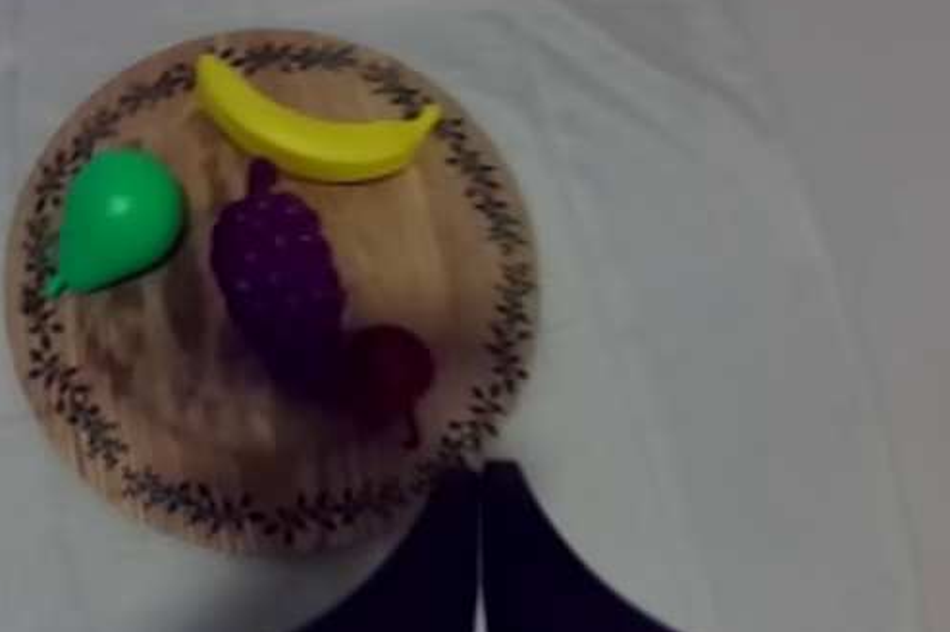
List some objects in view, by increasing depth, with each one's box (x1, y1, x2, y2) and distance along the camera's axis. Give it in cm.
green toy pear: [46, 148, 185, 297], 32.6 cm
purple grape bunch: [210, 158, 347, 399], 35.0 cm
round wooden board: [6, 31, 538, 553], 35.9 cm
red toy cherry: [339, 326, 435, 447], 36.2 cm
yellow banana: [197, 54, 441, 183], 38.5 cm

